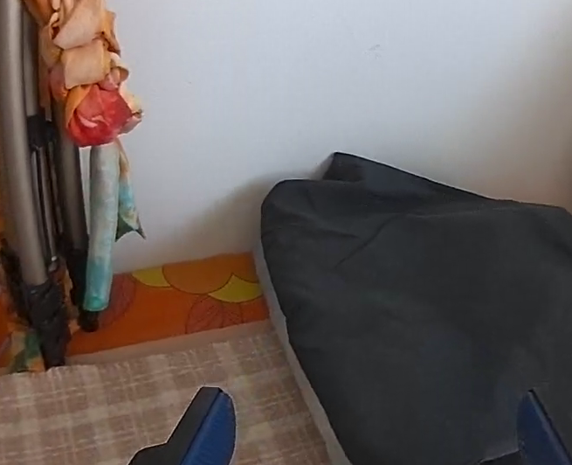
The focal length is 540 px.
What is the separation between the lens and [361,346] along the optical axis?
303mm

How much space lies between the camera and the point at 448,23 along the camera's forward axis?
0.389m

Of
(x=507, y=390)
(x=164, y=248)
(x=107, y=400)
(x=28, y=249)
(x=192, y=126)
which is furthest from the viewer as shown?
(x=164, y=248)

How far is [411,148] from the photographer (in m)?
0.456

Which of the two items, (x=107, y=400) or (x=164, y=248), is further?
(x=164, y=248)

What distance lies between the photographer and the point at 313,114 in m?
0.405

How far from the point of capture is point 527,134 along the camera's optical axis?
1.611 ft

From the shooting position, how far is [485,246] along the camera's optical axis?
0.373 m

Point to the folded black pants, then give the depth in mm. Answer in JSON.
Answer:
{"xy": [458, 322], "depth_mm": 315}

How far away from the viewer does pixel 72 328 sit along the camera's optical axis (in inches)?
14.59

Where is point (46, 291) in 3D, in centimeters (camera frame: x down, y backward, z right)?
(3.4, -30.5, -14.8)

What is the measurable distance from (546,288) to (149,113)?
29.6cm

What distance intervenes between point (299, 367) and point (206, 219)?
0.150m

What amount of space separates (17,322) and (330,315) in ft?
0.736

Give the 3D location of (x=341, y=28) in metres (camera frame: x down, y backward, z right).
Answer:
(-0.148, -0.368, 0.037)

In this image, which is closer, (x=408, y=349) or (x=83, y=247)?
(x=408, y=349)

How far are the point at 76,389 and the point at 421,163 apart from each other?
34.1 cm

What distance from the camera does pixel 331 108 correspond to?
407 millimetres
